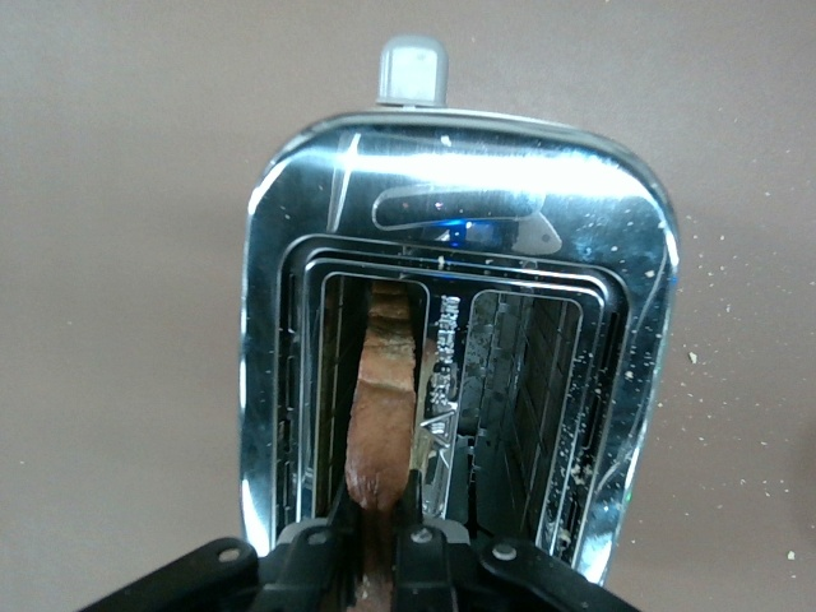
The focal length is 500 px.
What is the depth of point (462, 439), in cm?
22.4
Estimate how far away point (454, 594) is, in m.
0.09
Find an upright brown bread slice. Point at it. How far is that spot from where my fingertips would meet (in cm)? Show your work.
Where the fingertips would meet: pixel (381, 498), depth ≈ 16.4 cm
Upright brown bread slice: pixel (380, 421), depth ≈ 14.6 cm
Forward = object depth - fingertip depth = 14.6 - 16.4 = -1.8 cm
Right of the fingertips ≈ 0.1 cm
Down from the fingertips ≈ -3.0 cm
Straight-line distance = √(forward² + right² + down²) = √((-1.8)² + 0.1² + (-3.0)²) = 3.5 cm
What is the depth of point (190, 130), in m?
0.34
